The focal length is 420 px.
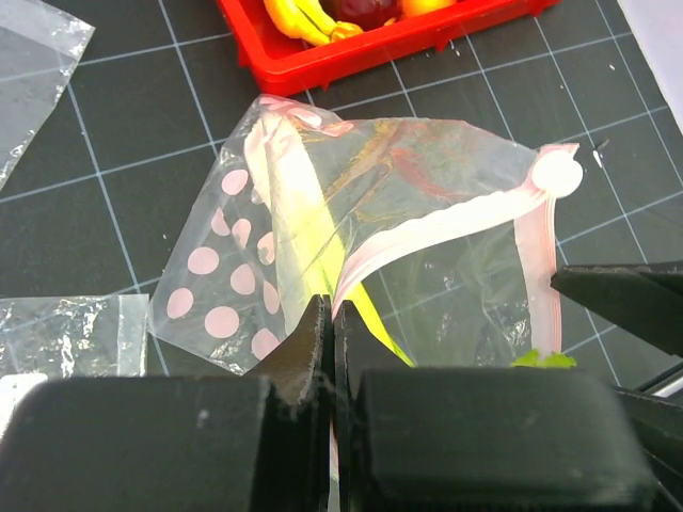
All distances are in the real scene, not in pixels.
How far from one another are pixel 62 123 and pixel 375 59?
0.300 meters

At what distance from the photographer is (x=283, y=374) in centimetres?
8.1

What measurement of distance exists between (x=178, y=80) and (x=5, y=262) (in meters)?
0.221

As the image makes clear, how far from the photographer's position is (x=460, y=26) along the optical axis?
1.450 ft

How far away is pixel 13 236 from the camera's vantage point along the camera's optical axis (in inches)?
13.68

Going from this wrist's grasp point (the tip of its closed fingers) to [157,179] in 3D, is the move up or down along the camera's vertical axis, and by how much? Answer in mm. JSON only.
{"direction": "up", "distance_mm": 90}

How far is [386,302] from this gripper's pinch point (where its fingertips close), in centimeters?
13.8

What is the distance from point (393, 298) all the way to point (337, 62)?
23.4 cm

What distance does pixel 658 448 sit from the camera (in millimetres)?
138

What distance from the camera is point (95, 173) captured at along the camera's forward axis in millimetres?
370

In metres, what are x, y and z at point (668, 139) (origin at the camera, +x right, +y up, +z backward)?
(0.414, 0.151, -0.526)

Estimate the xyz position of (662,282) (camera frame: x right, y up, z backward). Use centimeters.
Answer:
(13.7, -1.0, -17.8)

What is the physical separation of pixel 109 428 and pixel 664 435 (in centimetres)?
16.0

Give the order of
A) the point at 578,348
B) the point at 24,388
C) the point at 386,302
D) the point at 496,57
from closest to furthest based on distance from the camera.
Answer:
the point at 386,302 → the point at 24,388 → the point at 578,348 → the point at 496,57

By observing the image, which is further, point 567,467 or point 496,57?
point 496,57

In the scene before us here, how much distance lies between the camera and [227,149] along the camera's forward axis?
0.396 meters

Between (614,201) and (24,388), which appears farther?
(614,201)

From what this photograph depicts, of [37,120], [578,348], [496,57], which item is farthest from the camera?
[496,57]

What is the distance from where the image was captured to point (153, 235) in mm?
372

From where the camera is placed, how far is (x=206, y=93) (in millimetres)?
405

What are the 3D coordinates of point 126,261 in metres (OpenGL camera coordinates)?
(-0.189, -0.003, -0.364)

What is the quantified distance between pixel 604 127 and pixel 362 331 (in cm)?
53.7

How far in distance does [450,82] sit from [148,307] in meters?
0.391

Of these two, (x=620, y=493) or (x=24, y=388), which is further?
(x=24, y=388)

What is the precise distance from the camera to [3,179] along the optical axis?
1.156ft

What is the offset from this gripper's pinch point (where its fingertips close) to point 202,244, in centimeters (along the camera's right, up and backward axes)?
(-12.4, 3.0, -23.0)

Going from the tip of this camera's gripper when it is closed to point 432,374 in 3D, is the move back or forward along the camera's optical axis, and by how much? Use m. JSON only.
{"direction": "back", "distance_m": 0.115}
